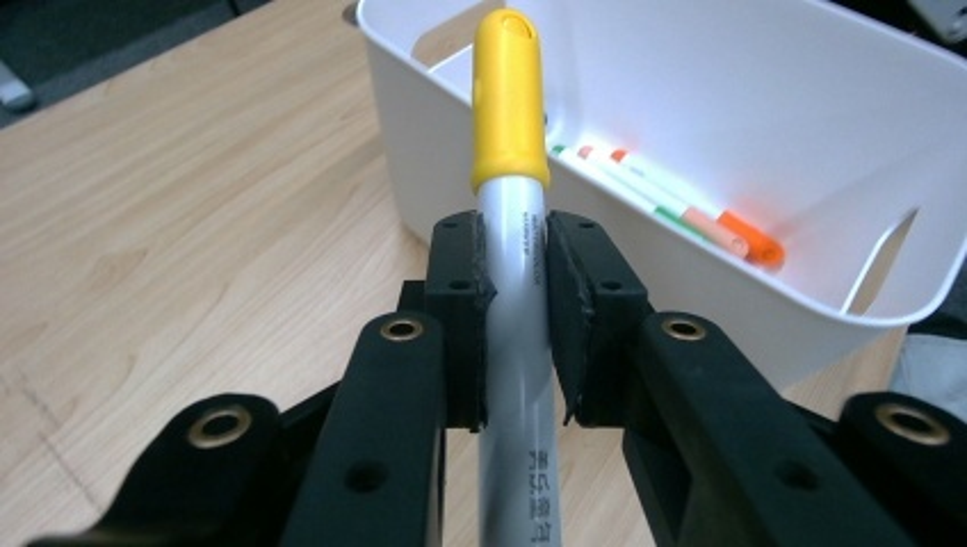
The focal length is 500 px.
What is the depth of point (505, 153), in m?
0.118
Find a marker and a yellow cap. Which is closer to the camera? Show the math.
Marker: pixel (767, 254), depth ≈ 31.4 cm
Yellow cap: pixel (509, 90), depth ≈ 12.7 cm
Comparison: 12.7 < 31.4
Closer to the camera: yellow cap
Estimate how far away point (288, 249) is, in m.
0.327
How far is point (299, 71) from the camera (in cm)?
43.0
